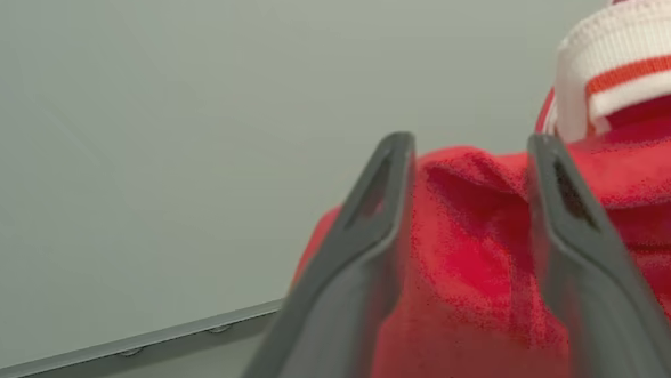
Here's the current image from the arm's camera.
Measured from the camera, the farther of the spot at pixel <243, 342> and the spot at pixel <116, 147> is the spot at pixel <243, 342>.
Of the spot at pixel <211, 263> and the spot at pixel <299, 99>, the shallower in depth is the spot at pixel <299, 99>.
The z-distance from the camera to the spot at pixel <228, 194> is 628 millimetres.
